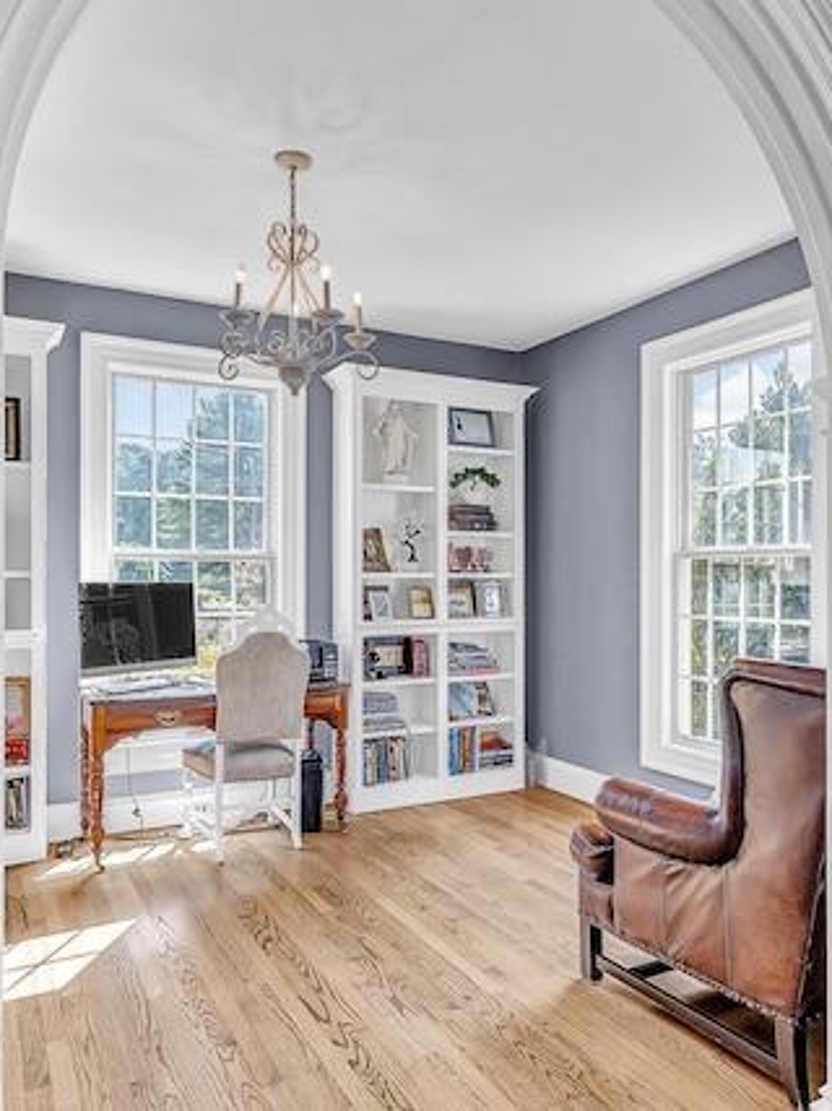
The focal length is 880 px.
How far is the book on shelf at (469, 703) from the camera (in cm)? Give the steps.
Edges: (447, 703), (494, 703)
Physical size ≈ 28.1 cm
Size in pixels = 494 − 447 = 47 px
Depth = focal length × physical size / size in pixels = 880 × 28.1 / 47 = 526.1 cm
